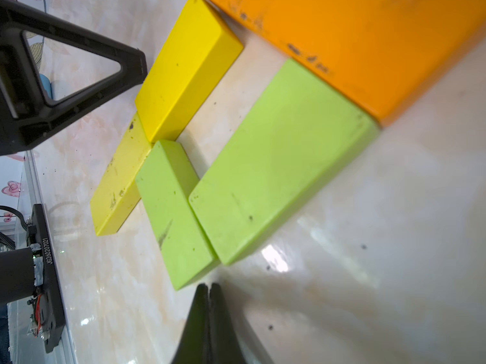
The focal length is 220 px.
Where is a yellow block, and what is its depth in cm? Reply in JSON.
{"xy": [200, 50], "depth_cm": 8.8}
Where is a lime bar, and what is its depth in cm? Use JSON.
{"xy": [303, 132], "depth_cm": 5.9}
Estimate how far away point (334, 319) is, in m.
0.066
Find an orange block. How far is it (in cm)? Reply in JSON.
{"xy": [376, 42], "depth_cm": 4.9}
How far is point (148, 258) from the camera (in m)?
0.135
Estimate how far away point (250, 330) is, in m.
0.086
